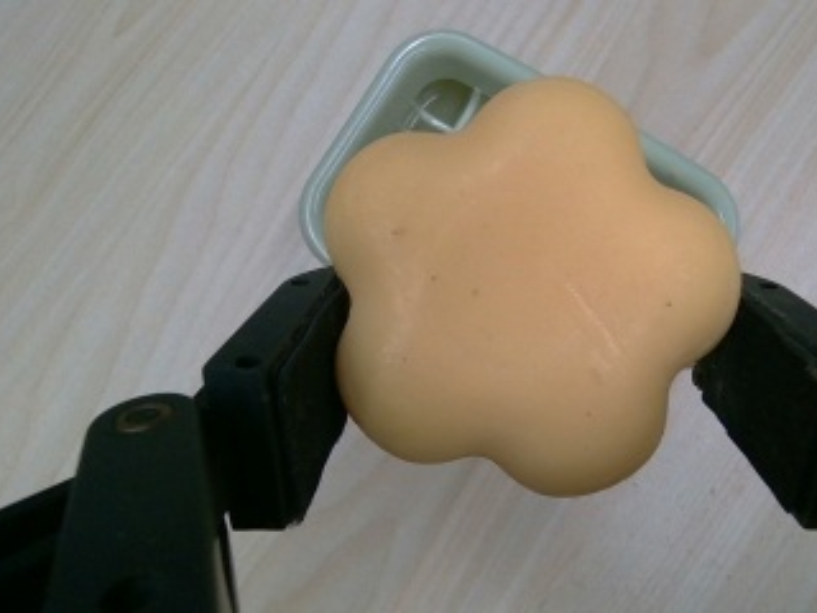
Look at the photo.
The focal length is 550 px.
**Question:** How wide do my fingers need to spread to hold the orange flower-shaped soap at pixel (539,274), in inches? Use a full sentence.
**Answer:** The real-world width of the orange flower-shaped soap at pixel (539,274) is close to 2.4 inches.

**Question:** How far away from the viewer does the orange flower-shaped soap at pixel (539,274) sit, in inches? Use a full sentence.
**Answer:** The z-distance from the camera to the orange flower-shaped soap at pixel (539,274) is 3.1 inches.

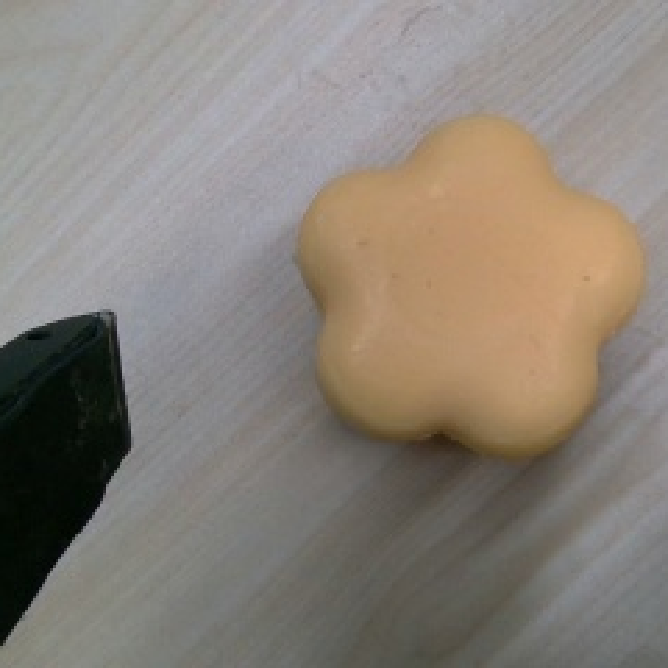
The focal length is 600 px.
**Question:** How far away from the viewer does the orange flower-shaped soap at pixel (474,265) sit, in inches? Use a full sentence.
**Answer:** The z-distance from the camera to the orange flower-shaped soap at pixel (474,265) is 4.0 inches.

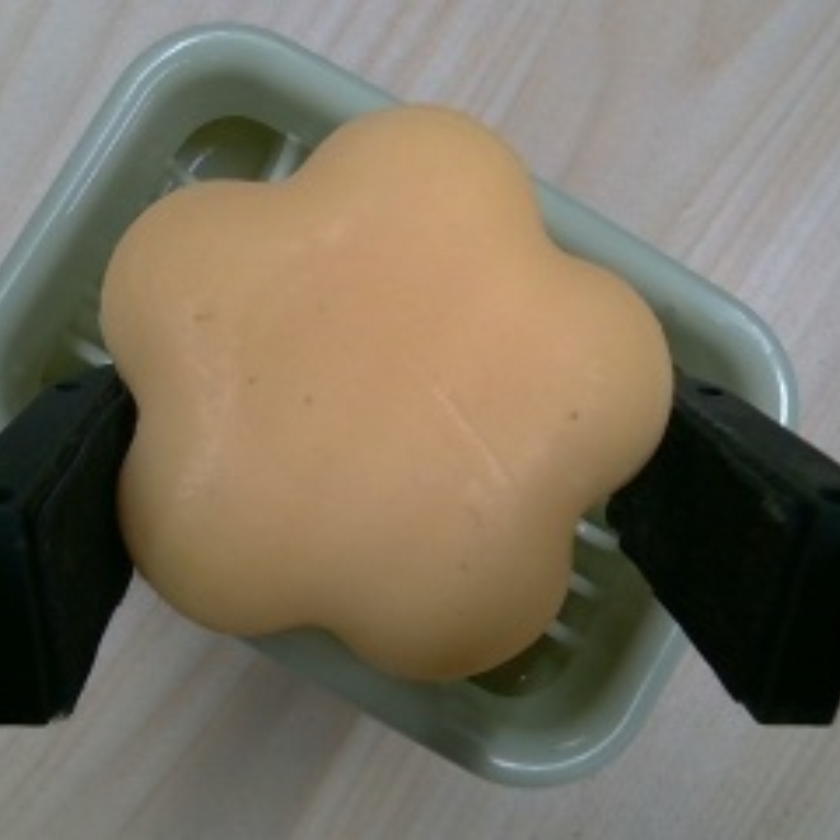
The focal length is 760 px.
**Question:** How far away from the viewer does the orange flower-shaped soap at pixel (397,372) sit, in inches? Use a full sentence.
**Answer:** The z-distance from the camera to the orange flower-shaped soap at pixel (397,372) is 3.0 inches.

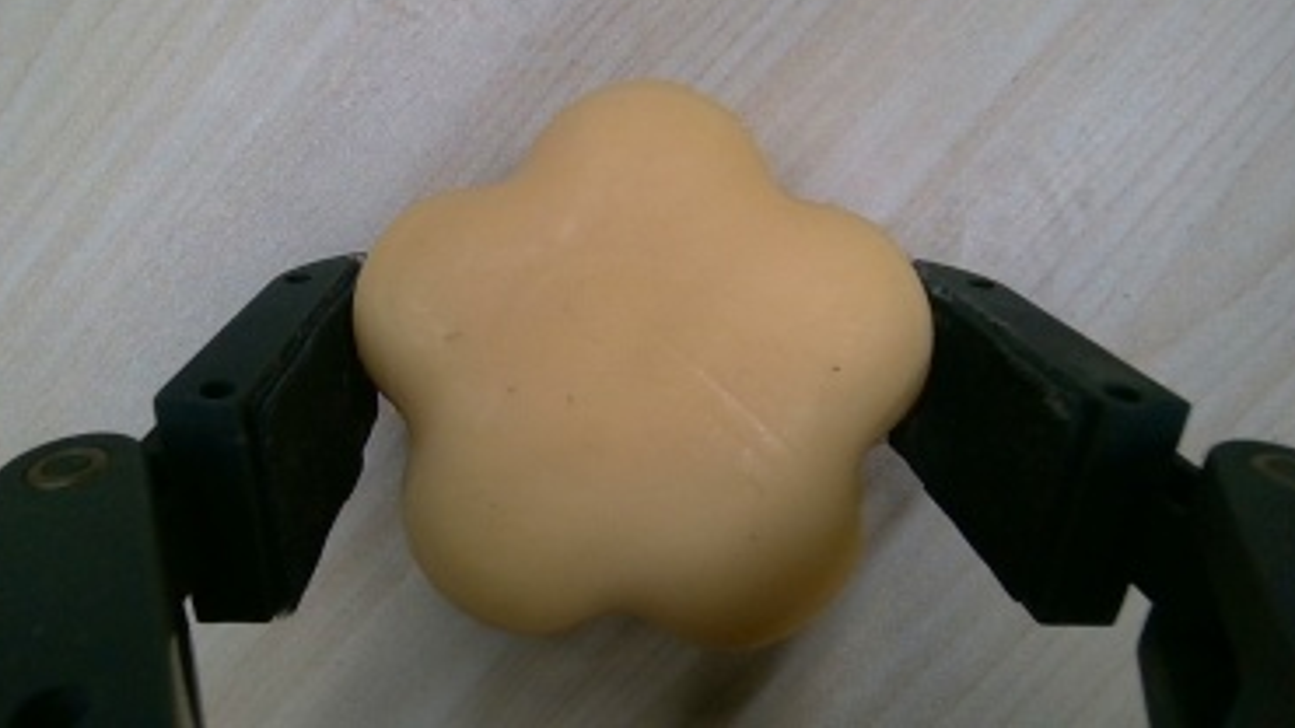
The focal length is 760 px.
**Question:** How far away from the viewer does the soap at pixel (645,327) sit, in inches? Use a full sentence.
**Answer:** The z-distance from the camera to the soap at pixel (645,327) is 2.7 inches.

